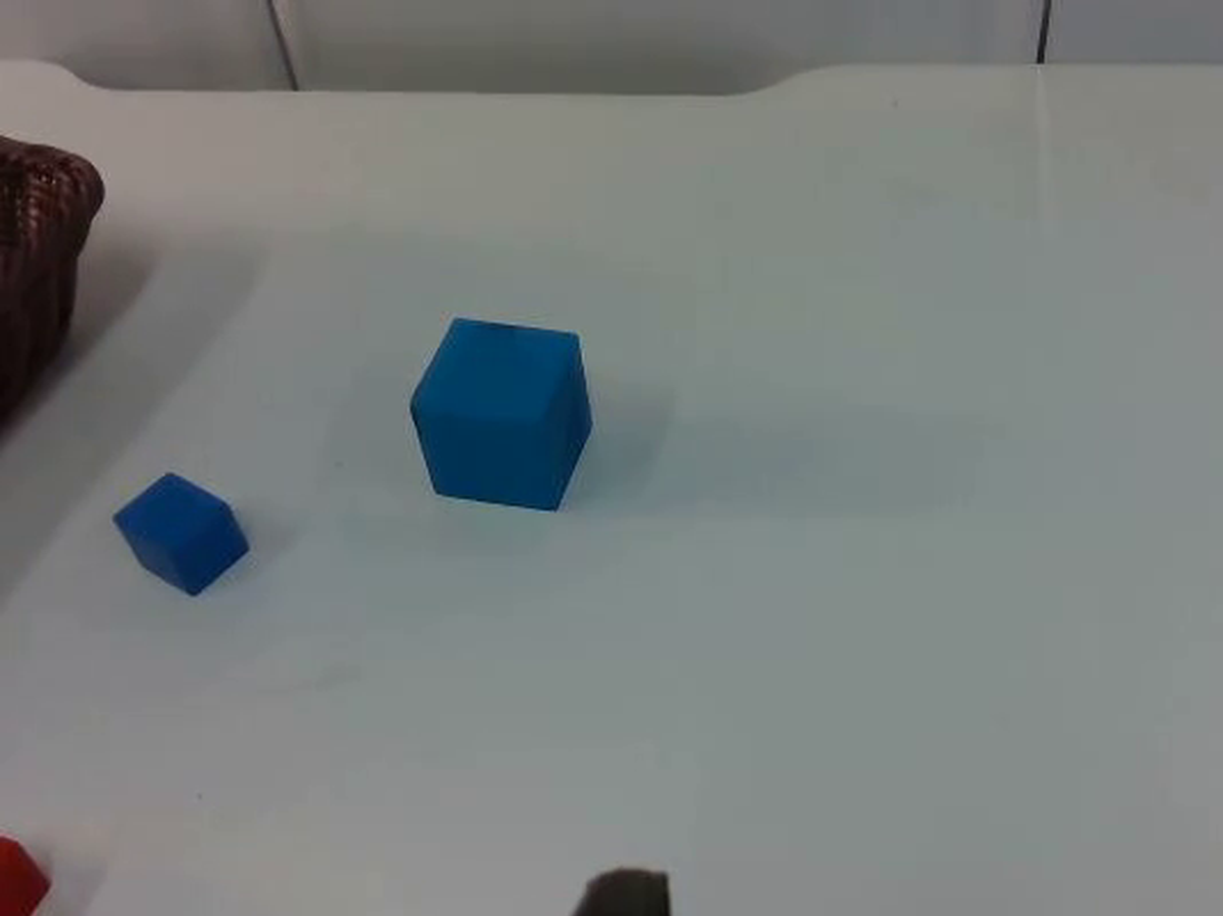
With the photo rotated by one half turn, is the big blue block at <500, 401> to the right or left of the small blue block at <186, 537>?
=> left
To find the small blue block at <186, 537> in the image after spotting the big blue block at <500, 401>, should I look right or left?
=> left
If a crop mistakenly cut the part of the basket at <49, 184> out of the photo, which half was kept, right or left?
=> right
